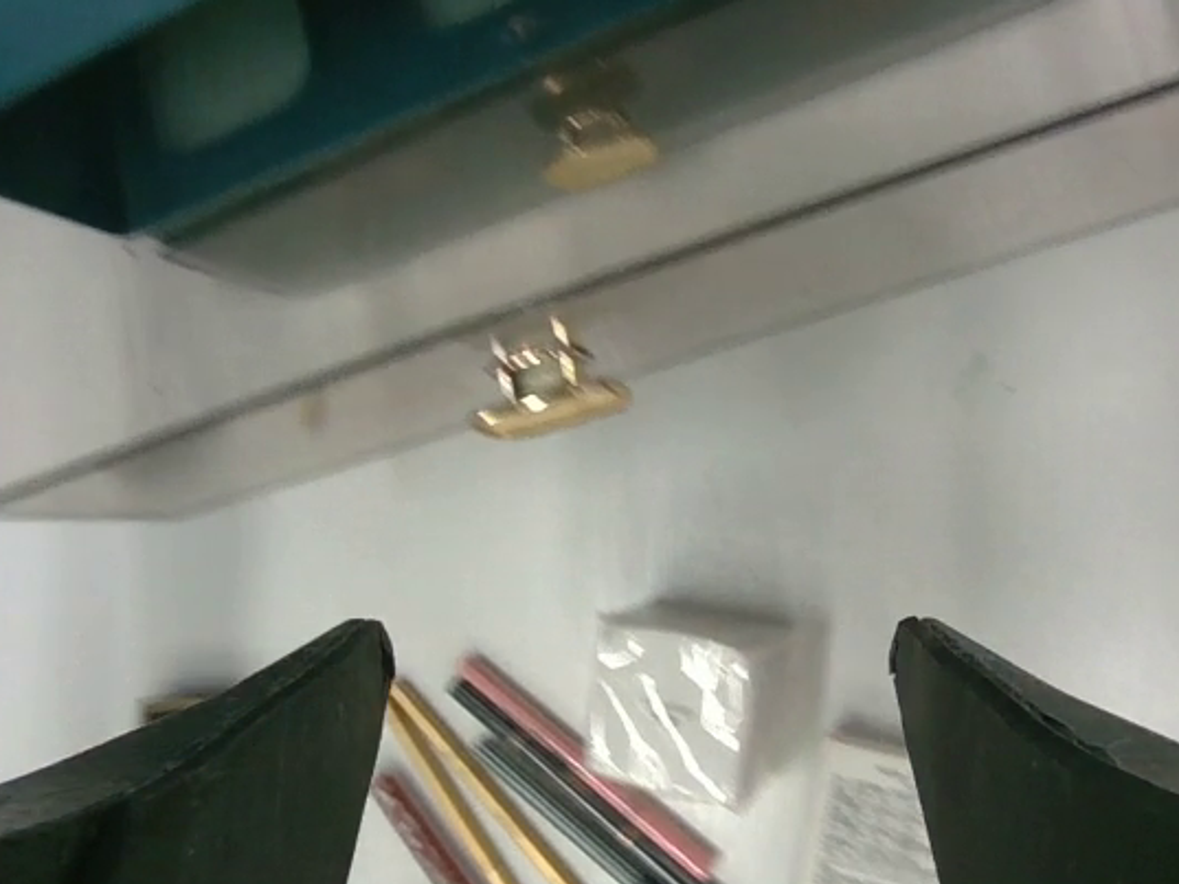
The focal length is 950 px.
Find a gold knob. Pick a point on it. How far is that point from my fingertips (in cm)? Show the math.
Where the fingertips would meet: pixel (637, 636), depth ≈ 15.0 cm
Gold knob: pixel (558, 395), depth ≈ 23.2 cm
Ahead = object depth - fingertip depth = 23.2 - 15.0 = 8.2 cm
Right of the fingertips ≈ -2.0 cm
Down from the fingertips ≈ -4.9 cm
Total distance = √(ahead² + right² + down²) = √(8.2² + (-2.0)² + (-4.9)²) = 9.8 cm
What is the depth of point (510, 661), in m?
0.38
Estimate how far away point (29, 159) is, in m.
0.30
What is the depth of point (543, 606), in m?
0.38
